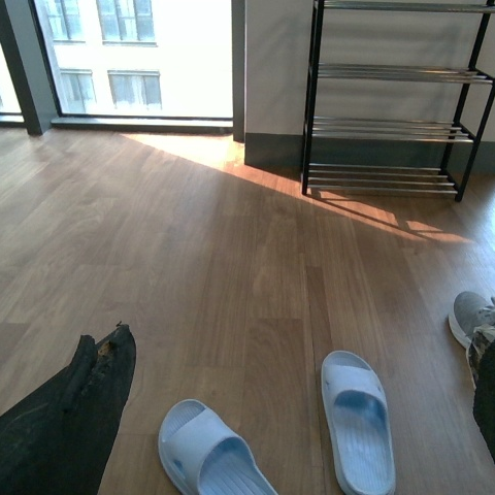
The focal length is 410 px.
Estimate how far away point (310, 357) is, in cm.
74.2
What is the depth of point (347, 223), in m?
1.141
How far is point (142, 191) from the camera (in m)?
1.299
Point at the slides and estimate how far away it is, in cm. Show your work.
Location: (356, 418)
Endpoints: (329, 428), (389, 418)
Apparent span = √((389 − 329)² + (428 − 418)²) = 61 px
Physical span ≈ 9.2 cm
Distance = focal length × physical span / apparent span = 410 × 9.2 / 61 = 61.8 cm
